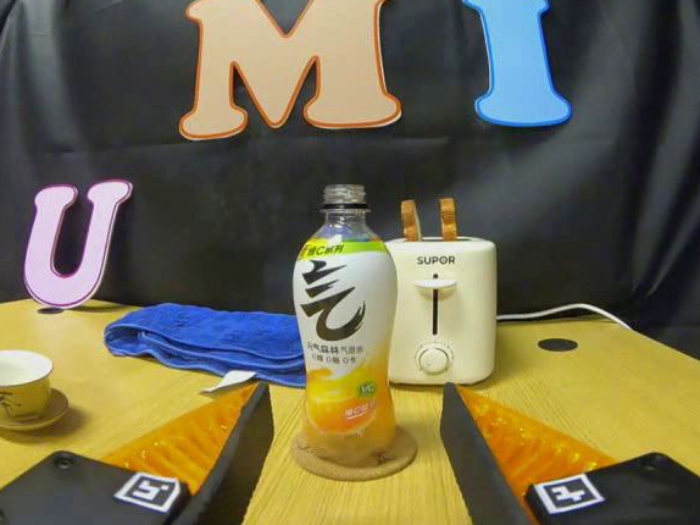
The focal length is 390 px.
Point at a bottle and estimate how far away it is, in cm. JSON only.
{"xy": [346, 283], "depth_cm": 20.9}
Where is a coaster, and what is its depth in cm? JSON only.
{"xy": [395, 458], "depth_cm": 24.3}
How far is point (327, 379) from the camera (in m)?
0.222
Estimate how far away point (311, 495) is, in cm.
20.2
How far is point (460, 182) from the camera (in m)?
0.647
